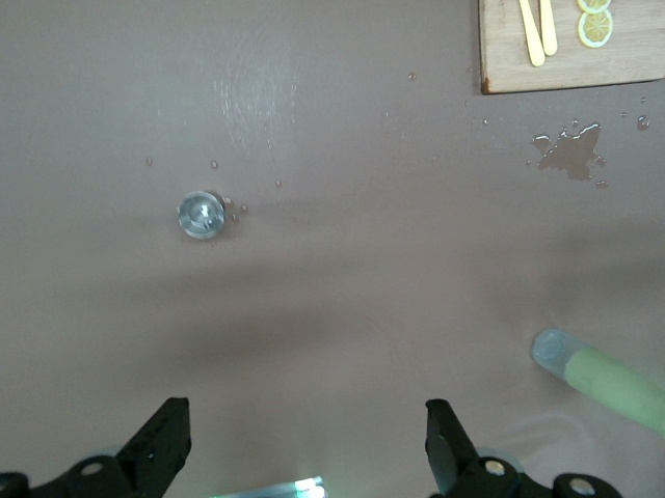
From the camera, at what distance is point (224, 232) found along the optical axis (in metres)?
0.558

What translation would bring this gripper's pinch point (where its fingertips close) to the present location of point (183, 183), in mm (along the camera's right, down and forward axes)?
(-192, -156, 368)

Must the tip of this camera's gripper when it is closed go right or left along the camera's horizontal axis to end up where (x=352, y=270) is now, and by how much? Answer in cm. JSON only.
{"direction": "right", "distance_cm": 3.6}

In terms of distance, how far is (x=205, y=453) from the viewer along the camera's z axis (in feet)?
2.024

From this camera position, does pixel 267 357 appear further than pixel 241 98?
Yes

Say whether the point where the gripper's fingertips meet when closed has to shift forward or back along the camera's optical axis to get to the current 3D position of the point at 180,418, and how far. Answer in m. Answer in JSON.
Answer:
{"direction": "back", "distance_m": 0.020}

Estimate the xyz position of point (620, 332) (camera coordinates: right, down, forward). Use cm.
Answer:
(54.0, 15.0, 75.5)

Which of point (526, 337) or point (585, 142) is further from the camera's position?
point (526, 337)

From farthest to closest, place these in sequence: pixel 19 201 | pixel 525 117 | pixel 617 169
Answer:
pixel 617 169
pixel 525 117
pixel 19 201

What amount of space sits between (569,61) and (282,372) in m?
0.641

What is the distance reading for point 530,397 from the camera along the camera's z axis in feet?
2.421

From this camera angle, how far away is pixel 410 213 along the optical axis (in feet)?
2.008

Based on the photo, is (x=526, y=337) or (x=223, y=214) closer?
(x=223, y=214)

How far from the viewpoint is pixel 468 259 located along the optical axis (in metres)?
0.650

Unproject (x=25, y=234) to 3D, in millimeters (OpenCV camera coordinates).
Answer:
(-391, -23, 503)

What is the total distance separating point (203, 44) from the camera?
50.3 cm

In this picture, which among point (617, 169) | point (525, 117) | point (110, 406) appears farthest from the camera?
point (617, 169)

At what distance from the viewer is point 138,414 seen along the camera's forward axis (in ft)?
1.907

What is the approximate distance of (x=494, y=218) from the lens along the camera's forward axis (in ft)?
2.117

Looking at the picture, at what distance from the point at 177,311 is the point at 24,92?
322mm

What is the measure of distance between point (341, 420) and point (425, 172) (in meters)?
0.419

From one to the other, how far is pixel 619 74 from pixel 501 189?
0.831ft

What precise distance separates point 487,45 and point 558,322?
0.482 m

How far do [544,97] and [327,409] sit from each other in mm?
601

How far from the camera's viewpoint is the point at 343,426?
66.2 centimetres

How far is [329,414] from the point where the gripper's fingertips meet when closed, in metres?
0.526

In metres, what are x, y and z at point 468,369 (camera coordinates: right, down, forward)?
(0.228, 0.201, 0.694)
